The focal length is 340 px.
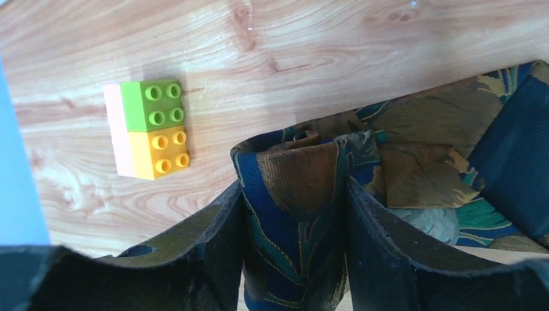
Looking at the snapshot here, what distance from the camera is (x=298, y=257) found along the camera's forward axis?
114mm

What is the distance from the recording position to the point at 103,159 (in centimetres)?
31.3

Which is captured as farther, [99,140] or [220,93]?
[99,140]

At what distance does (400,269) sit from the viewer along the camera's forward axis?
65 millimetres

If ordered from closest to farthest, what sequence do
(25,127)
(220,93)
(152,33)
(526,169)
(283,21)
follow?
(526,169)
(283,21)
(220,93)
(152,33)
(25,127)

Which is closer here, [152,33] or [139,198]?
[152,33]

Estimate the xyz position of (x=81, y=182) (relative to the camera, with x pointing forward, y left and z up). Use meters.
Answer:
(0.343, 0.186, -0.026)

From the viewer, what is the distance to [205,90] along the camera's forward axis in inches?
8.97

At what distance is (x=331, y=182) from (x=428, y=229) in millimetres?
70

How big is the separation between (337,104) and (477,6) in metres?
0.077

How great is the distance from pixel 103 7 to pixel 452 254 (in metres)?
0.290

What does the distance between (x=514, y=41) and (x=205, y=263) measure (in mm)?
144

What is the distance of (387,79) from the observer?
0.162 m

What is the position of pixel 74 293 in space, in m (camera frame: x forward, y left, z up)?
(0.037, 0.021, -0.014)

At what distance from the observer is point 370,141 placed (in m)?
0.146

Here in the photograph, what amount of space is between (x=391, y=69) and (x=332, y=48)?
3.3cm

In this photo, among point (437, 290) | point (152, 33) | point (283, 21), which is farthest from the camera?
point (152, 33)

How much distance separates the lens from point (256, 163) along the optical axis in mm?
112

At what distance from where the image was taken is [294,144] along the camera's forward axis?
0.443 feet

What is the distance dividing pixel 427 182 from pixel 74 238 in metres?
0.370

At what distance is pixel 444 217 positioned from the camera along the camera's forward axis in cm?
15.2

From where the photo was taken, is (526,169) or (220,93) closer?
(526,169)

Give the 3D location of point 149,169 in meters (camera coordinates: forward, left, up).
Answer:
(0.227, 0.081, -0.009)
